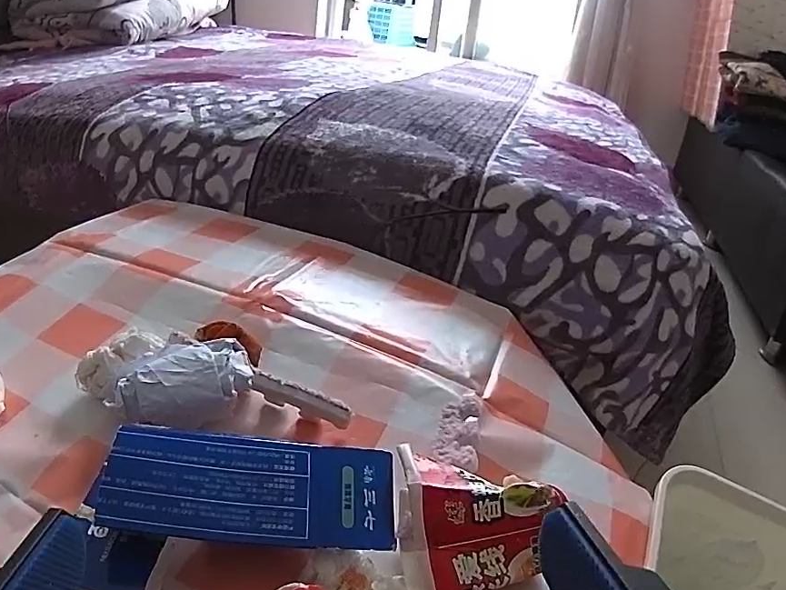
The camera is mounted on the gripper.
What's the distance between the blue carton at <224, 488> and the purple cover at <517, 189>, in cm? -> 46.2
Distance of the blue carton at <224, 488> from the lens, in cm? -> 26.5
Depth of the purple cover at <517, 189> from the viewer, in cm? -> 55.5
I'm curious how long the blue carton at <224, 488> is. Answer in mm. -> 147
